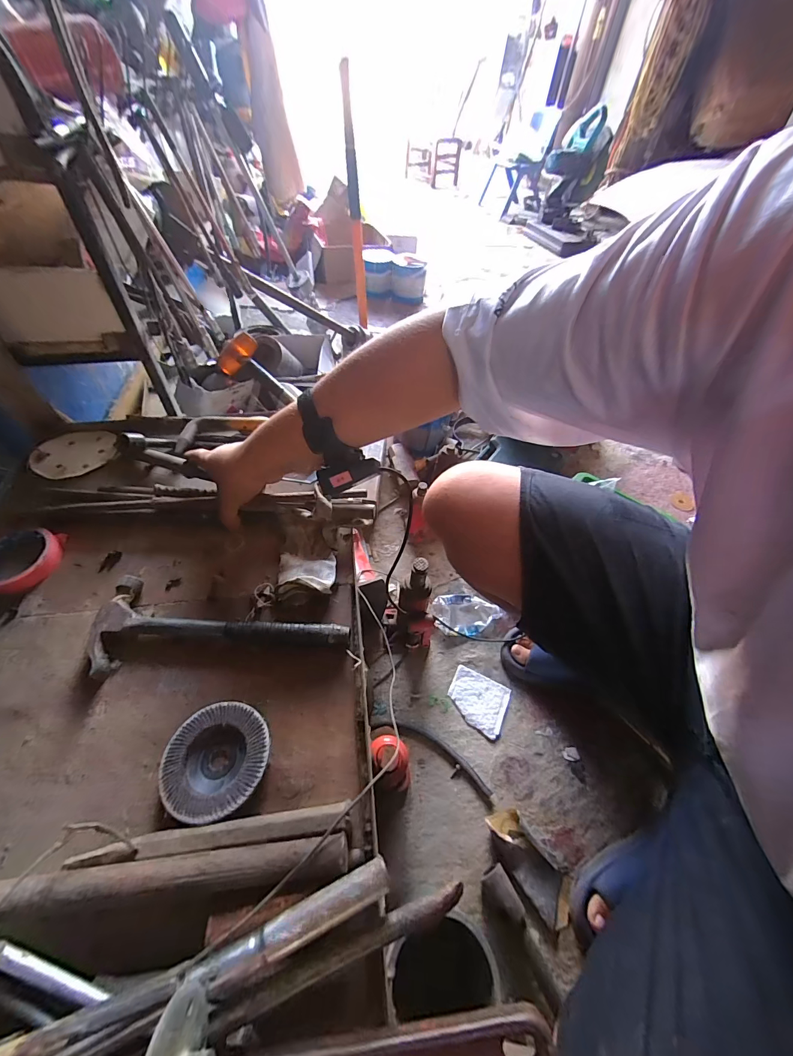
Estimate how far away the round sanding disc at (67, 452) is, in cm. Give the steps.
Endpoints: (27, 464), (118, 446)
Actual size ≈ 15.0 cm
Size in pixels = sqrt((118 - 27)^2 + (464 - 446)^2) = 93 px
Focal length ≈ 370 px
Depth = focal length * actual size / size in pixels = 370 * 15.0 / 93 = 59.7 cm
